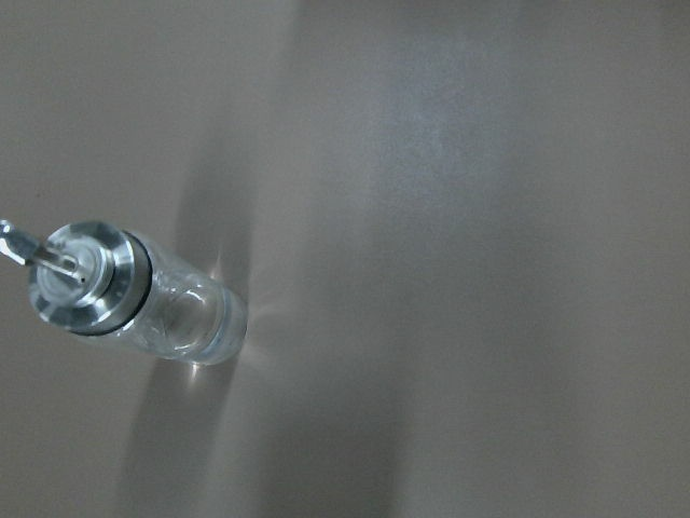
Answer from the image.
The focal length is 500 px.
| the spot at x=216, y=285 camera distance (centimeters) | 34.5 |
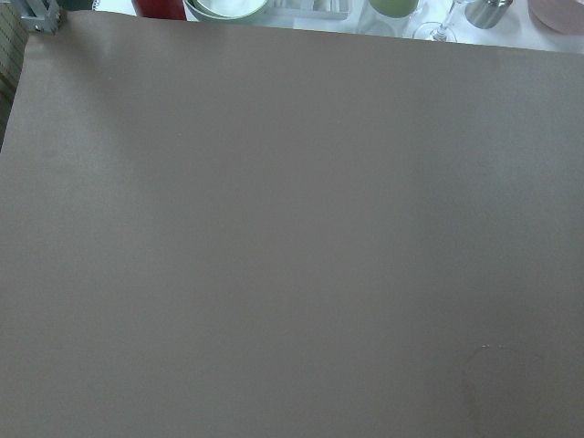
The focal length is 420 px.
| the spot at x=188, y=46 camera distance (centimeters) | 51.2 |
